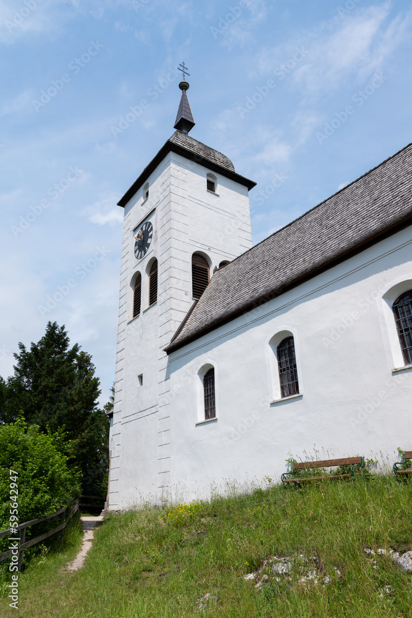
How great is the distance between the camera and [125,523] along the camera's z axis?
13047 mm

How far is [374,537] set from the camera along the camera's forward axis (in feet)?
17.5

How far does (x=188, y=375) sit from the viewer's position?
50.2 feet

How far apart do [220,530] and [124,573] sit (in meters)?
1.84

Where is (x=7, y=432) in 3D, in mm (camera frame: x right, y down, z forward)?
(-4965, 3101, 10875)

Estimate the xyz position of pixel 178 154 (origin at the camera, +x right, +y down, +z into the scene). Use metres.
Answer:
(-1.35, -7.47, 21.06)

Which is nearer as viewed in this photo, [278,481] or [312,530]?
[312,530]

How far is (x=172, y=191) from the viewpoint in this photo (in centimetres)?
1997

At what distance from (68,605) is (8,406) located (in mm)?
20145

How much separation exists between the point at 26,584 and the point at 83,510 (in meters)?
20.7

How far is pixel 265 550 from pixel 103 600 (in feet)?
8.05

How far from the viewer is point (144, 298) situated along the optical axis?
20094mm

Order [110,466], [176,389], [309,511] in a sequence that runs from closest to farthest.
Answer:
[309,511] < [176,389] < [110,466]

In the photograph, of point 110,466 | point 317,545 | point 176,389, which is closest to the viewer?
point 317,545

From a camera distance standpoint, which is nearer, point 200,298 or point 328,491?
point 328,491

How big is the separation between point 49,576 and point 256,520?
4416 mm

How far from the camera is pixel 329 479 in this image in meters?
8.52

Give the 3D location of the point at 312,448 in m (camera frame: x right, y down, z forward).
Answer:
(2.47, 3.22, 10.04)

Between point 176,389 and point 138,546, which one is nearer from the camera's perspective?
point 138,546

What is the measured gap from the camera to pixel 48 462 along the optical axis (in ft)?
36.5

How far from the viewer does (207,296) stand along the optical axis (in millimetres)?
17453

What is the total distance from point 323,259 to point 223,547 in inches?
273

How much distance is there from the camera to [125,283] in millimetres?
22297
